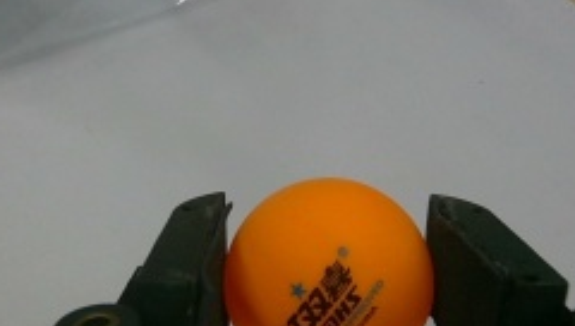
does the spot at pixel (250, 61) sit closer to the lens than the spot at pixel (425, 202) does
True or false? False.
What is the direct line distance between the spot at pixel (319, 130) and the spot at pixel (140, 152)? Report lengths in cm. The spot at pixel (319, 130) and the spot at pixel (140, 152) are 8.3 cm apart.
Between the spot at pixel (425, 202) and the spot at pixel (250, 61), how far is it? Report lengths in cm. The spot at pixel (250, 61) and the spot at pixel (425, 202) are 11.6 cm apart.
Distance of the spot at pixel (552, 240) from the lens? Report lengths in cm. The spot at pixel (552, 240) sits 22.2 cm from the camera.
